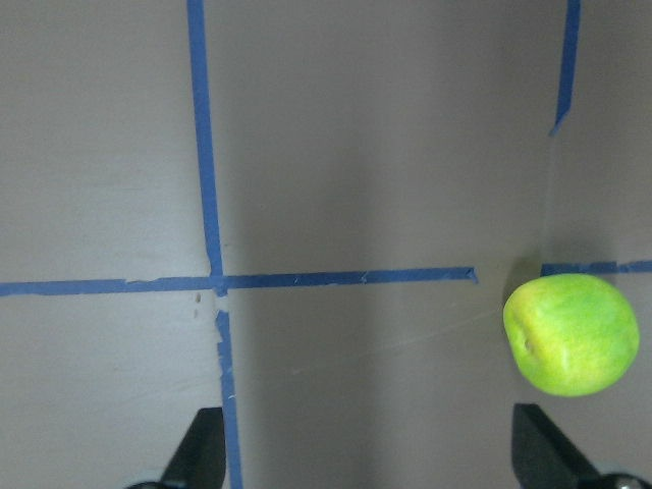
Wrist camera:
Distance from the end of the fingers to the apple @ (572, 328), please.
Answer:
19.3 centimetres.
